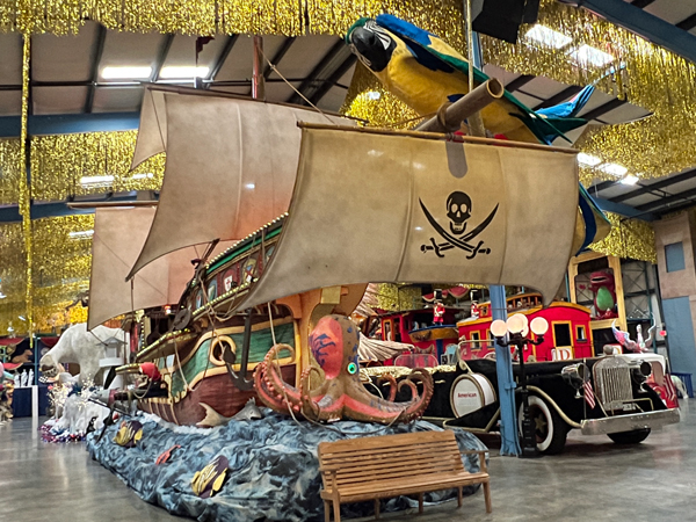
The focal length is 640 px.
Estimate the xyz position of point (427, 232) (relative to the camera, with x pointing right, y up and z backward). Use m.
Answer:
(0.63, 0.23, -5.12)

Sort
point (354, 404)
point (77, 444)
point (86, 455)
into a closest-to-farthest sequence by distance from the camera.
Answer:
point (354, 404) → point (86, 455) → point (77, 444)

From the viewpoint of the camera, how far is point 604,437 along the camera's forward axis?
9.71 m

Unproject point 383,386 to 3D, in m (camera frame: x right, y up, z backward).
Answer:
(0.53, -1.90, -9.68)

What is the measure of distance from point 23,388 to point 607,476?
88.3ft

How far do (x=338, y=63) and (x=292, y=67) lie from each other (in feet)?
2.89

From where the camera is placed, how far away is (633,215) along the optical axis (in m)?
19.8

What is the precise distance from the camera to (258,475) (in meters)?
4.88

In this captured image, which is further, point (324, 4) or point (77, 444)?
point (77, 444)

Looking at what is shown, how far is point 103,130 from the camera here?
12.0 m

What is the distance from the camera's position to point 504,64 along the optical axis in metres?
8.81

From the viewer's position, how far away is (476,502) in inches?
216

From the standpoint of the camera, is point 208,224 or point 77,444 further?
point 77,444

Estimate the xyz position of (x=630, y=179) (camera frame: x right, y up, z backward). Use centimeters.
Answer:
(696, 202, -1583)

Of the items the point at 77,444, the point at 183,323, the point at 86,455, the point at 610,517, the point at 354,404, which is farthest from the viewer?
the point at 77,444

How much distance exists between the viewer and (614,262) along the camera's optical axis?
2152 cm

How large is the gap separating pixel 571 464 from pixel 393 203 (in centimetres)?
408

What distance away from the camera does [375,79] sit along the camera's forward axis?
33.8ft

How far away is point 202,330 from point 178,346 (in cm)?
48

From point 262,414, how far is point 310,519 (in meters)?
1.41

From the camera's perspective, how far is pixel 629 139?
11.7 meters

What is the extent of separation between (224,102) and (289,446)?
5.52m
